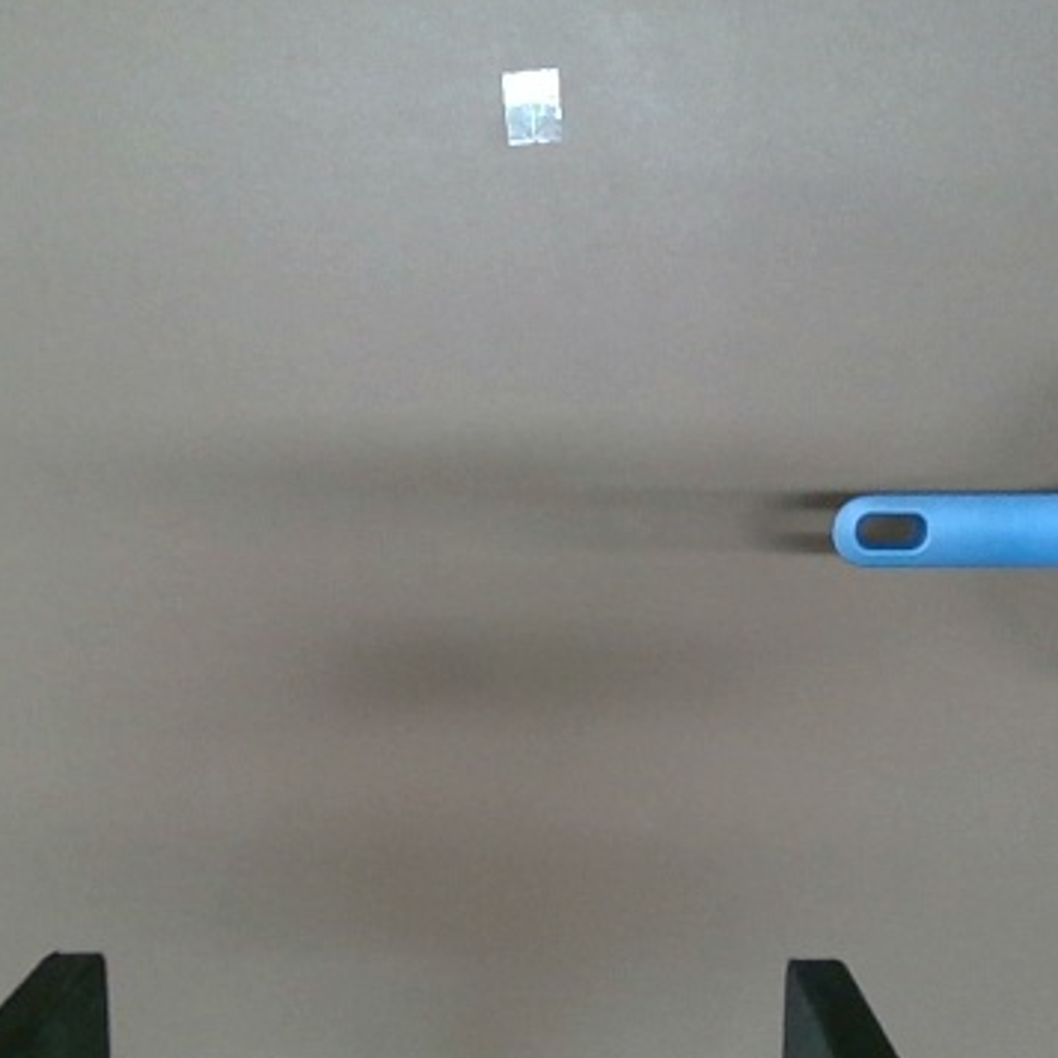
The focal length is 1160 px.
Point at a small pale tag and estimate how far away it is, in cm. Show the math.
Location: (530, 111)
Edge pixels: (529, 69), (536, 143)
Apparent size = √((536 - 529)² + (143 - 69)²) = 74 px
True size ≈ 3.1 cm
Distance from the camera = focal length · true size / apparent size = 1160 · 3.1 / 74 = 48.6 cm
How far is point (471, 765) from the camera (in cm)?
58.6
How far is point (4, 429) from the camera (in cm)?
54.7
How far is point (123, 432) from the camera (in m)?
0.545
